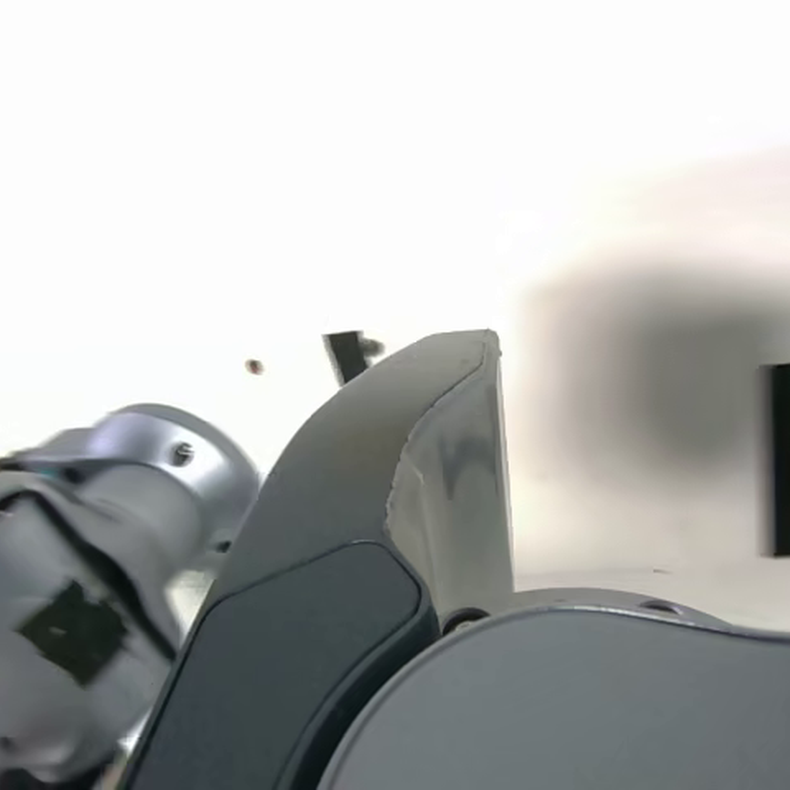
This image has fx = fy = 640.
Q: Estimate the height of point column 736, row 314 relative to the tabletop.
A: 0.000 m
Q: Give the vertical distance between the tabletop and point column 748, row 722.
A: 0.224 m
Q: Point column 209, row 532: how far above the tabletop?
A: 0.025 m
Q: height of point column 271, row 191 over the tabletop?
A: 0.000 m
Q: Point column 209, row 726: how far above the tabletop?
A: 0.227 m
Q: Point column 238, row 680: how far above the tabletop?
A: 0.223 m
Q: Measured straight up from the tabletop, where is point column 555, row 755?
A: 0.228 m
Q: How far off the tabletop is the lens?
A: 0.260 m
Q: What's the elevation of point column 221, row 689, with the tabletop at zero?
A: 0.224 m
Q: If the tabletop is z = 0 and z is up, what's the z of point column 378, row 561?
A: 0.208 m
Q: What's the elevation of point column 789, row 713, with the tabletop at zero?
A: 0.223 m
